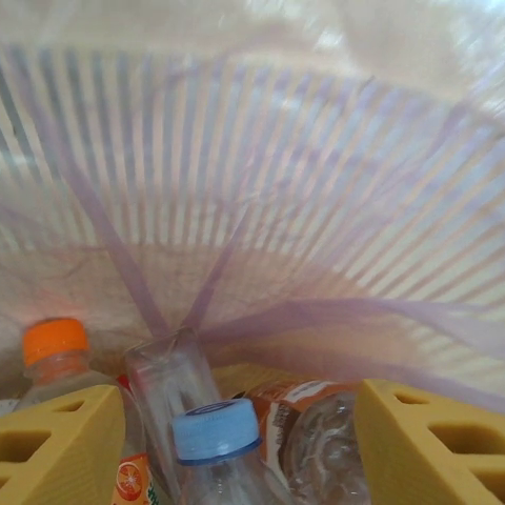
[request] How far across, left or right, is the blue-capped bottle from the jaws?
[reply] left: 6 millimetres
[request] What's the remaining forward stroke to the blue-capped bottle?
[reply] 30 millimetres
